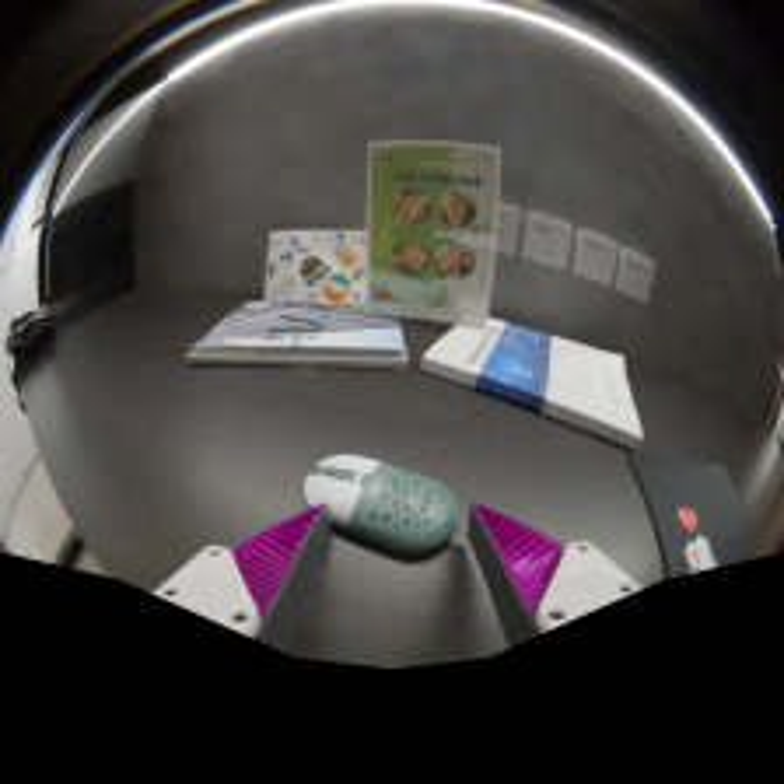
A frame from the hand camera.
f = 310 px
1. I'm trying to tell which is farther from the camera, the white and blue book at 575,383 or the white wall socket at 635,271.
the white wall socket
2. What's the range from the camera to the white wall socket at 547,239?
0.445 m
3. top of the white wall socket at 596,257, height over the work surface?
0.230 m
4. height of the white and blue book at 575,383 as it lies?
0.036 m
